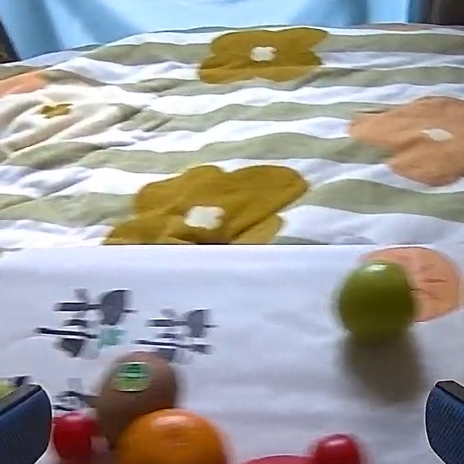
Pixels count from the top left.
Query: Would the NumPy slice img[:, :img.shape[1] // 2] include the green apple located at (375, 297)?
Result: no
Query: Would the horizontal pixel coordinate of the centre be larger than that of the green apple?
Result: no
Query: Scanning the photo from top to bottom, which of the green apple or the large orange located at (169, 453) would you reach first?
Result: the green apple
